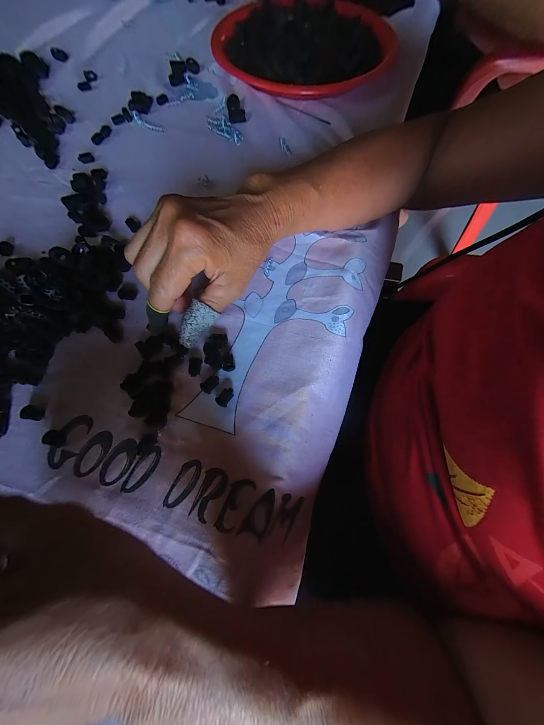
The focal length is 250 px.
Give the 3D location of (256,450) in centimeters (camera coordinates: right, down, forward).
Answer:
(-1.2, 6.7, 19.2)

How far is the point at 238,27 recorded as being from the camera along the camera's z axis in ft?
1.186

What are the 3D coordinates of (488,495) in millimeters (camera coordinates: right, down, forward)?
(113, 70, 132)

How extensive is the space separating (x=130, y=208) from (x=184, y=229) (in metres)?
0.169

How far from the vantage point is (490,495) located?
13.1cm

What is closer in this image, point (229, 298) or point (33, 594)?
point (33, 594)

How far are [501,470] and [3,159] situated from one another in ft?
1.820

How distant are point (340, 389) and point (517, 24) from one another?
618 millimetres

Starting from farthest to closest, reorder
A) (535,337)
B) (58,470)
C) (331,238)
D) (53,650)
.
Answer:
(331,238), (58,470), (535,337), (53,650)

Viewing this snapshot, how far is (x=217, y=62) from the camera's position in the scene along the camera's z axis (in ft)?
1.147

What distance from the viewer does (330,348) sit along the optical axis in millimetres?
222

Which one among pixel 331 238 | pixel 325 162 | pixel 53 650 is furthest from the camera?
pixel 331 238

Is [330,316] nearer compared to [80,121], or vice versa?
[330,316]

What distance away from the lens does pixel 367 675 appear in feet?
0.440

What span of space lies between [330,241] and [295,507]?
0.820 ft

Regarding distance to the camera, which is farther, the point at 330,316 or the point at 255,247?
the point at 330,316

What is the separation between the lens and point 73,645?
0.292ft

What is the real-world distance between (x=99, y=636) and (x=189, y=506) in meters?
0.087

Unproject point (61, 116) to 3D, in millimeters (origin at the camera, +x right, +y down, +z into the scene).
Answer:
(-272, -318, 325)

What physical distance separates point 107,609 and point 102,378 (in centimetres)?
16.2

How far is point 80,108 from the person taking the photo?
1.119 ft

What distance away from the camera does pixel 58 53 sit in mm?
376

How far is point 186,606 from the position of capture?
0.358 ft
